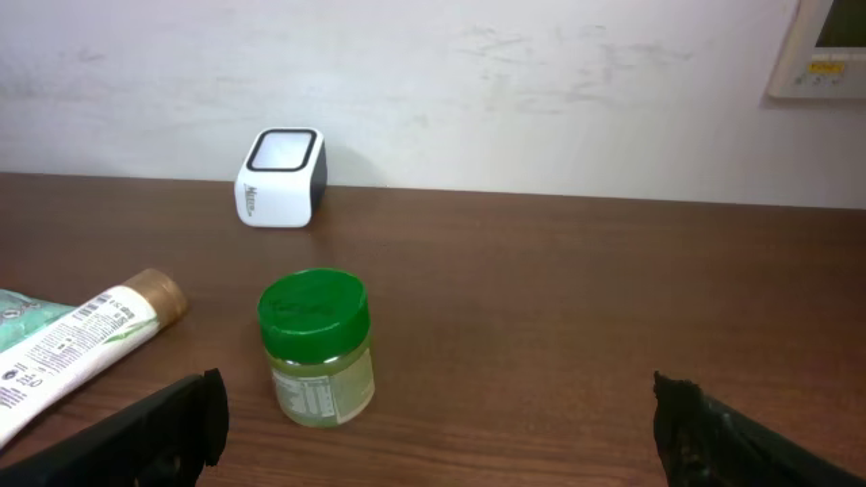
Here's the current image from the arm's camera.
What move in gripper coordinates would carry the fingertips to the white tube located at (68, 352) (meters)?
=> Shift 0.246 meters left, 0.120 meters down and 0.164 meters forward.
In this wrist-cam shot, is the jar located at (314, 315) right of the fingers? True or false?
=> false
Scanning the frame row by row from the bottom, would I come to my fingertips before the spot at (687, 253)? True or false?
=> True.
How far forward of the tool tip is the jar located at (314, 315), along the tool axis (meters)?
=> 0.142 meters ahead.
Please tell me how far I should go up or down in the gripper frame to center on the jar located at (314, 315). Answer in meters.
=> The up/down offset of the jar located at (314, 315) from the tool axis, in the end effector's frame, is 0.074 meters down.
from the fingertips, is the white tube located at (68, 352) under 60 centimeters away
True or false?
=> true
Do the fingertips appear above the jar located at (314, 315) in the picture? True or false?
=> False.
